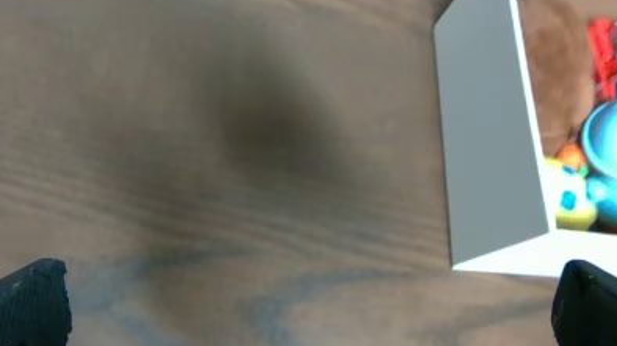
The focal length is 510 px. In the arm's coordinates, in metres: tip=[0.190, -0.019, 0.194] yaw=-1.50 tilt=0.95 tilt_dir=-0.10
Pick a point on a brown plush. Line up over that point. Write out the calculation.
Brown plush: at (556, 43)
Spot straight below the gripper: (216, 339)
Error right in the picture ≈ 0.183 m
Error up in the picture ≈ 0.161 m
Picture right, in the arm's axes = (cos(yaw), sin(yaw)) = (cos(-1.50), sin(-1.50)) = (0.071, -0.997)
Picture up, in the arm's axes = (-sin(yaw), cos(yaw)) = (0.997, 0.071)
Move = error right × picture right + error up × picture up = 0.183 × (0.071, -0.997) + 0.161 × (0.997, 0.071) = (0.174, -0.171) m
Goal = tip + move = (0.190, -0.019) + (0.174, -0.171) = (0.364, -0.190) m
Length of the move = √(0.174² + (-0.171)²) = 0.244 m
Already lined up (within 0.02 m)? 0.244 ≥ 0.02, so no
